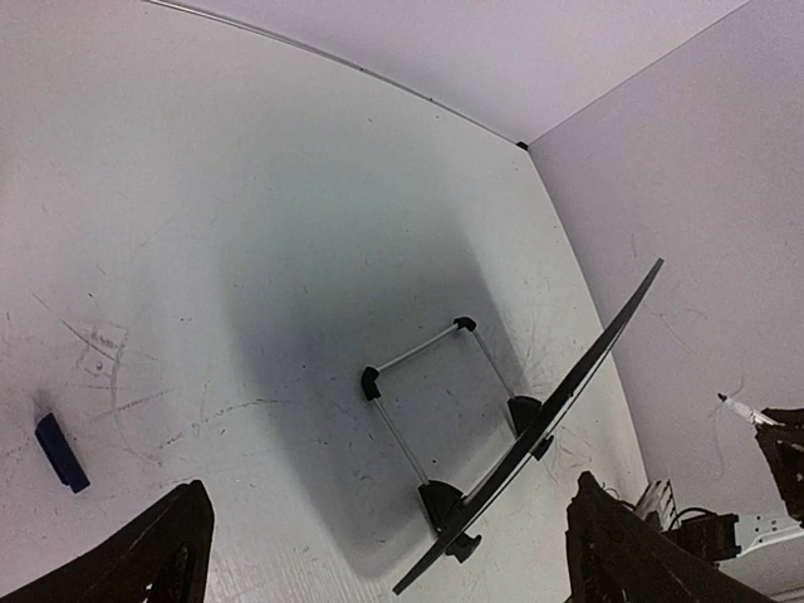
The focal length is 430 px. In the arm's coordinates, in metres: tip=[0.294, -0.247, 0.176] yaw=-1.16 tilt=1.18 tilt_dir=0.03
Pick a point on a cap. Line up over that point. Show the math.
Cap: pixel (60, 452)
Going straight down, the gripper lands at: (189, 512)
Offset right in the image ≈ -0.079 m
Offset up in the image ≈ 0.015 m
Image right, in the arm's axes = (cos(yaw), sin(yaw)) = (cos(-1.16), sin(-1.16)) = (0.399, -0.917)
Image up, in the arm's axes = (-sin(yaw), cos(yaw)) = (0.917, 0.399)
Move = offset right × image right + offset up × image up = -0.079 × (0.399, -0.917) + 0.015 × (0.917, 0.399) = (-0.018, 0.078) m
New position = tip + move = (0.294, -0.247) + (-0.018, 0.078) = (0.276, -0.169) m
Length of the move = √((-0.018)² + 0.078²) = 0.080 m
Lined up already (within 0.02 m)? 0.080 ≥ 0.02, so no
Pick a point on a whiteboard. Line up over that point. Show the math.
Whiteboard: pixel (565, 383)
Going straight down, the gripper lands at: (189, 512)
Offset right in the image ≈ 0.064 m
Offset up in the image ≈ 0.043 m
Image right, in the arm's axes = (cos(yaw), sin(yaw)) = (cos(-1.16), sin(-1.16)) = (0.399, -0.917)
Image up, in the arm's axes = (-sin(yaw), cos(yaw)) = (0.917, 0.399)
Move = offset right × image right + offset up × image up = 0.064 × (0.399, -0.917) + 0.043 × (0.917, 0.399) = (0.065, -0.042) m
New position = tip + move = (0.294, -0.247) + (0.065, -0.042) = (0.359, -0.289) m
Length of the move = √(0.065² + (-0.042)²) = 0.077 m
Lined up already (within 0.02 m)? 0.077 ≥ 0.02, so no
